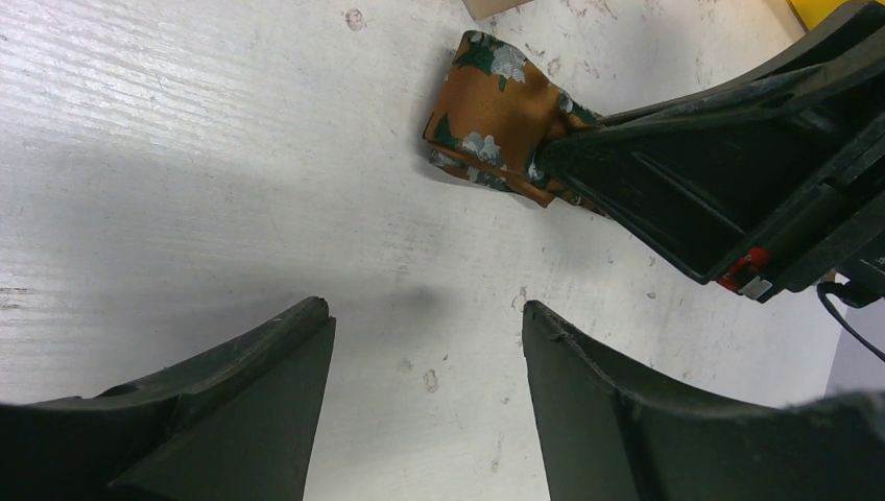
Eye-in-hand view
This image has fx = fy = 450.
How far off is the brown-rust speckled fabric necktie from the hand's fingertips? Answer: 74 millimeters
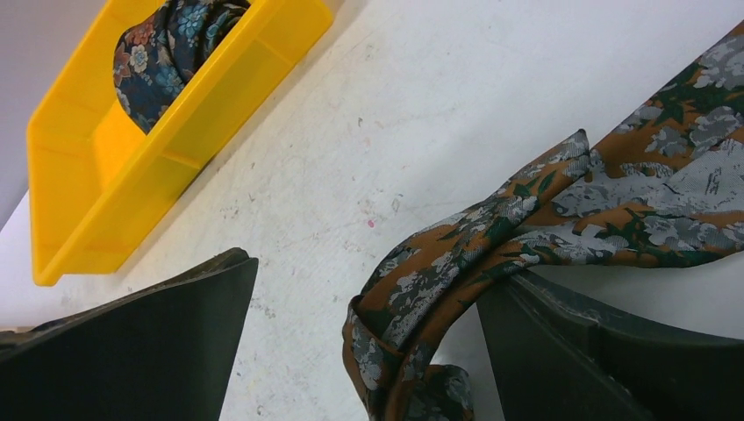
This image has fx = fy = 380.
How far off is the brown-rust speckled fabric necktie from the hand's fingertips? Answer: 121 millimeters
